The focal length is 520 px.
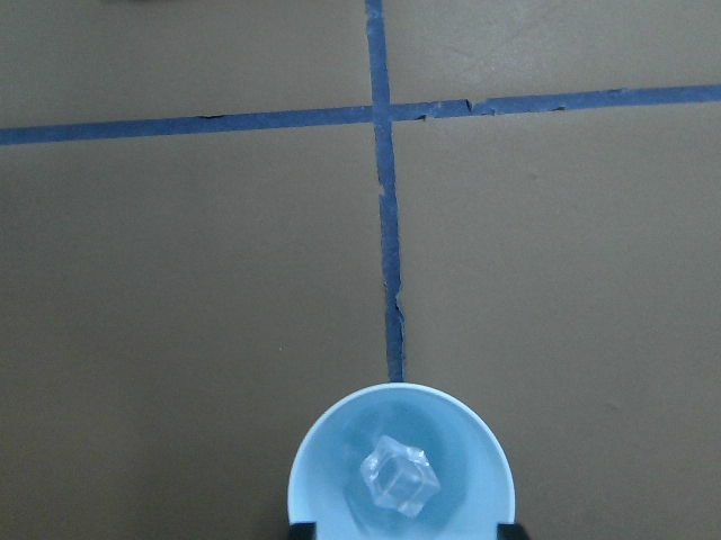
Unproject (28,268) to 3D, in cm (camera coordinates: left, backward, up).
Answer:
(17.9, -27.9, 0.0)

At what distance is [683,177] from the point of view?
10.96 inches

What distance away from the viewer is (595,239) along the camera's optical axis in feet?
0.899

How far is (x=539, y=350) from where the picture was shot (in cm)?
26.5

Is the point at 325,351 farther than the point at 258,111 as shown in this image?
No

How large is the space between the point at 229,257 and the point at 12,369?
12.6 centimetres

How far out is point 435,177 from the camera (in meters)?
0.282

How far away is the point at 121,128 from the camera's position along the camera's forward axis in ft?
0.954

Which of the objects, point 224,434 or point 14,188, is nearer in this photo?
point 224,434

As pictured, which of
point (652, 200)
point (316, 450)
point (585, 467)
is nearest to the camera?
point (316, 450)

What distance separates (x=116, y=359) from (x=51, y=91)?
0.158 meters

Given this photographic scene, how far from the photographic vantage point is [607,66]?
0.290m

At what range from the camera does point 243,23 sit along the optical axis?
300 millimetres

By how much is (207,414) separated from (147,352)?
46mm

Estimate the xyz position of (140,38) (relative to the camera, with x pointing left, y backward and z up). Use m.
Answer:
(0.128, -0.300, 0.132)

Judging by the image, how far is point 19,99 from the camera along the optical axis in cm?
29.5

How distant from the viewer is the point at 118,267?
0.278m

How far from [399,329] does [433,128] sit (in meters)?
0.111

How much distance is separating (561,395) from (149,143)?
0.844 ft

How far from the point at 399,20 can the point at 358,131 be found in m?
0.071

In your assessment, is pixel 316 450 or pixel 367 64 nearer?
pixel 316 450

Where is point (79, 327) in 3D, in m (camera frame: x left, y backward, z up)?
(0.148, -0.273, -0.031)

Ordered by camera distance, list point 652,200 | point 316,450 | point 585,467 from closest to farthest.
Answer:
1. point 316,450
2. point 585,467
3. point 652,200
